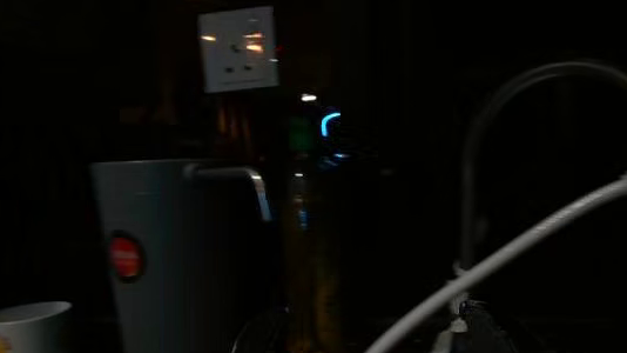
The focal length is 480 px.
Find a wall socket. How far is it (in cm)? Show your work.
Position in the image: (237, 38)
Edge pixels: (234, 11), (242, 88)
Apparent size = sqrt((242 - 234)**2 + (88 - 11)**2) = 77 px
True size ~ 7.9 cm
Distance from the camera = focal length * true size / apparent size = 480 * 7.9 / 77 = 49.2 cm
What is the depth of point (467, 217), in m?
0.453
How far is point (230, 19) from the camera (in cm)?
51.2
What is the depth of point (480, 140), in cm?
43.7
